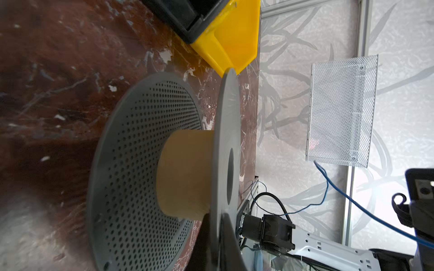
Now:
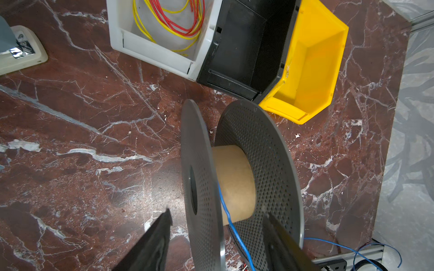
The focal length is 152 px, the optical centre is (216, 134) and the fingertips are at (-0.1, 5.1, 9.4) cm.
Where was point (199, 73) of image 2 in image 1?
out of view
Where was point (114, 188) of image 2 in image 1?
out of view
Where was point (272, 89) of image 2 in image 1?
[218, 15]
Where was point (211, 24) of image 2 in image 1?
out of view
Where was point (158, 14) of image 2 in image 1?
out of view
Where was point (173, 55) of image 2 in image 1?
out of view
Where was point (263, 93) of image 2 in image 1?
[206, 18]
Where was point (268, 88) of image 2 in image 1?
[213, 11]
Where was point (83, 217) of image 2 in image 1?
out of view
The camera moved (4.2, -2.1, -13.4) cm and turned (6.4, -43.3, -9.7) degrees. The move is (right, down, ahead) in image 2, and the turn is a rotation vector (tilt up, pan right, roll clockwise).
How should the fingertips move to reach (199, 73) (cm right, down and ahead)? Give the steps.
Match in image 1: out of view, so can't triangulate
Depth ≈ 23.5 cm
Right of the camera ≈ -2.6 cm
Down from the camera ≈ -8.9 cm
Offset = (right, down, depth) - fingertips = (-2.6, -8.9, 23.5) - (-0.1, 5.1, 9.4) = (-2.5, -14.0, 14.1) cm
Would closing now pinch that exact spot? no
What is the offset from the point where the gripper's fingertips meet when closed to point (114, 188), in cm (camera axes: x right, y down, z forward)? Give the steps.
Match in image 1: out of view, so can't triangulate
Depth ≈ 24.5 cm
Right of the camera ≈ -16.4 cm
Down from the camera ≈ 8.0 cm
Offset = (right, down, depth) - fingertips = (-16.4, 8.0, 24.5) - (-0.1, 5.1, 9.4) = (-16.3, 2.9, 15.1) cm
Would closing now pinch that exact spot? no
